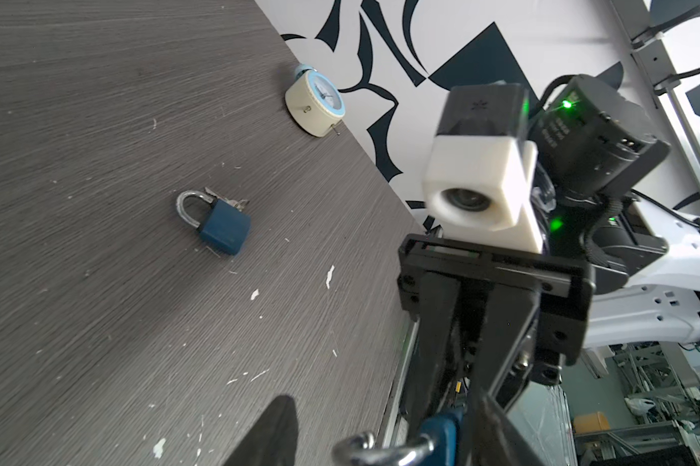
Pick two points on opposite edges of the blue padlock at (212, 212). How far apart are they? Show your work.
Physical span ~ 4.7 cm
Edge pixels: (204, 241), (218, 195)
Span in the image = sqrt((218 - 204)**2 + (241 - 195)**2) = 48 px
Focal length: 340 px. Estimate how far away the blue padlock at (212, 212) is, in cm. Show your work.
Distance from the camera = focal length * physical span / span in the image = 340 * 4.7 / 48 = 33.3 cm
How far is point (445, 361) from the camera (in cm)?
16.0
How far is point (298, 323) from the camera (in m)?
0.37
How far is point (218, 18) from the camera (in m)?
0.48
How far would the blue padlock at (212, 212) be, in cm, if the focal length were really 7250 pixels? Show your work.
Distance from the camera = focal length * physical span / span in the image = 7250 * 4.7 / 48 = 709.9 cm
